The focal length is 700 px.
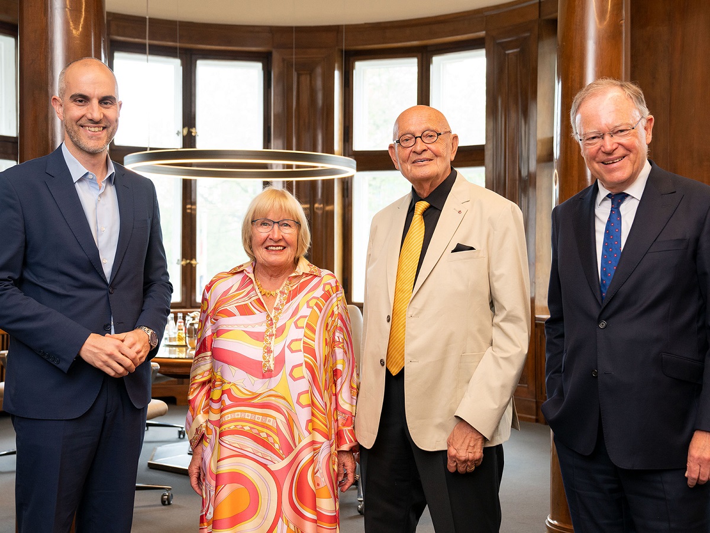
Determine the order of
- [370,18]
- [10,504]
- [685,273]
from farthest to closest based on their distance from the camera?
[370,18] > [10,504] > [685,273]

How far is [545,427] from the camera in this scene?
6.66 meters

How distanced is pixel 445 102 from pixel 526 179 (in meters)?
1.61

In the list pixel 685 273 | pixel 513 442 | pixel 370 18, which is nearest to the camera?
pixel 685 273

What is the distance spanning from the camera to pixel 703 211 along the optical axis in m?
2.00

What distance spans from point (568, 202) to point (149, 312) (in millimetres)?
1418

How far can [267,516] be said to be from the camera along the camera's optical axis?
229 centimetres

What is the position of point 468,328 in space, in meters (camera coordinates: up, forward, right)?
(-0.20, 2.26, 0.37)

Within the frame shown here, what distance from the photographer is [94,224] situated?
223 centimetres

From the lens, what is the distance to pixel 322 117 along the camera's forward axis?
7.89 meters

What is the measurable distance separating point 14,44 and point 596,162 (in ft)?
22.4

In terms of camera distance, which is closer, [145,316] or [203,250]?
[145,316]

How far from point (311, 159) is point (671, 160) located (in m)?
2.60

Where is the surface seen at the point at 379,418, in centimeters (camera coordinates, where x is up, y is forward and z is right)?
(-50, 231, 8)

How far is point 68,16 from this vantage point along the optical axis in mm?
2932

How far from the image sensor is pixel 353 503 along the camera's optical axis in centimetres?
449

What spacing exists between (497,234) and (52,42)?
6.60 ft

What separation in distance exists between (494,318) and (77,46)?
6.72 feet

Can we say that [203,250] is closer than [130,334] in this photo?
No

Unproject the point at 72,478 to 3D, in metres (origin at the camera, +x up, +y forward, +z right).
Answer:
(-0.64, 2.12, -0.85)

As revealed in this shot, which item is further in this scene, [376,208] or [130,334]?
[376,208]

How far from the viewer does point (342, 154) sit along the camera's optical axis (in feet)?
26.7

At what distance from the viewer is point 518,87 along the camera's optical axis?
274 inches
